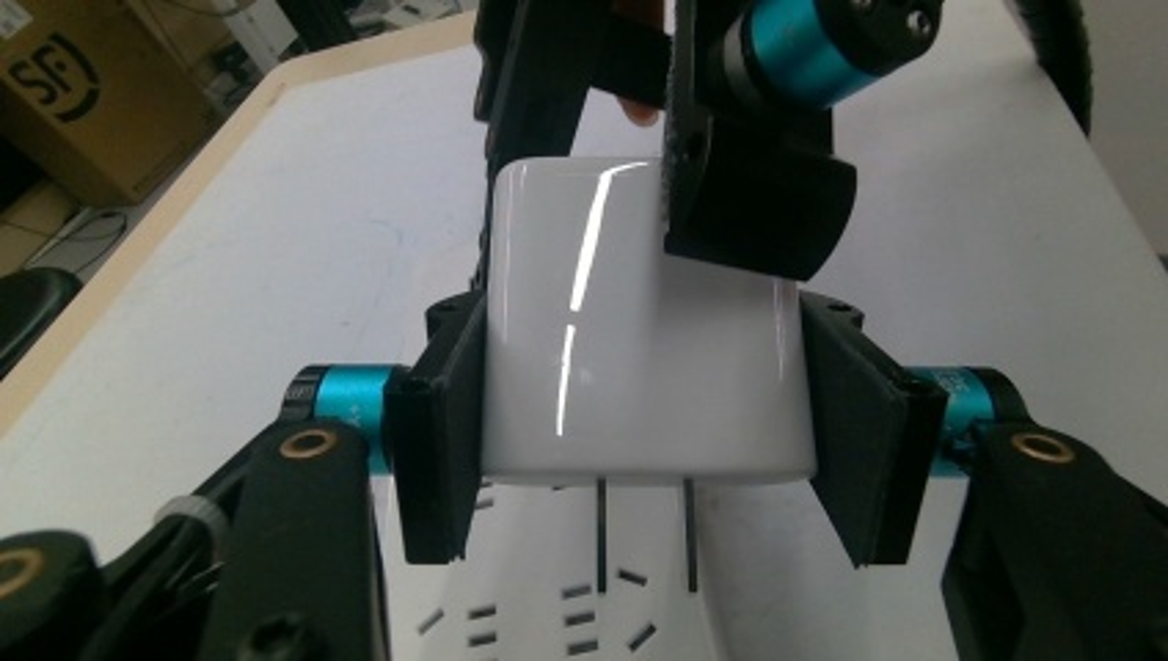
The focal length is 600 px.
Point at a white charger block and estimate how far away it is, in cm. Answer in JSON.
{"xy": [645, 373], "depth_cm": 9.1}
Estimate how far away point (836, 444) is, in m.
0.086
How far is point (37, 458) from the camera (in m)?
0.292
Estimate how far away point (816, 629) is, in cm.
15.4
